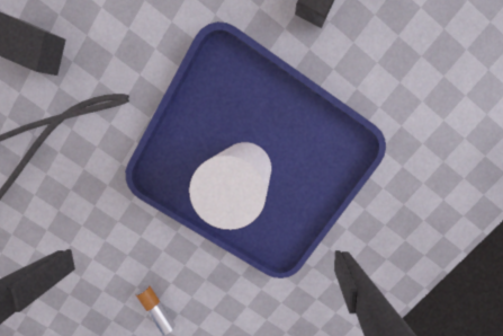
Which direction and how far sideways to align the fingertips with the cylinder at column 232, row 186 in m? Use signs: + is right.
0.001

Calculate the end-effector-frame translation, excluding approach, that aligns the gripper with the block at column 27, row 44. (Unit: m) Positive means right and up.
-0.160, 0.103

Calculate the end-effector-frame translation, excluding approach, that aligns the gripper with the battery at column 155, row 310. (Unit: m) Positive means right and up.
-0.091, -0.133

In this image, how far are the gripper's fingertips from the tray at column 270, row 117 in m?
0.151

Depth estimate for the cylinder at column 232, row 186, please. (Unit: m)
0.157

